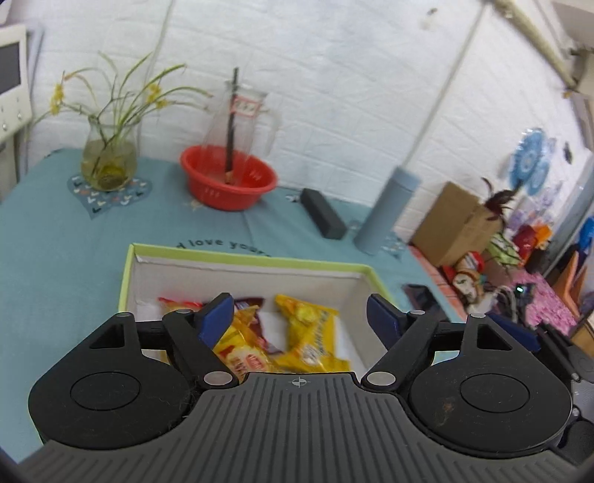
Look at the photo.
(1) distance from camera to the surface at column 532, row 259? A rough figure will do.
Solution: 137 cm
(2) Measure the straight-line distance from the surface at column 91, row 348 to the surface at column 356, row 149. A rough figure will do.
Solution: 67 cm
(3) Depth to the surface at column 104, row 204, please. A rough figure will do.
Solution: 36 cm
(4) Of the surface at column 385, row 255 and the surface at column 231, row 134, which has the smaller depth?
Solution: The surface at column 231, row 134
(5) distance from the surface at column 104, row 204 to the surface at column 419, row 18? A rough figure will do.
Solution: 76 cm
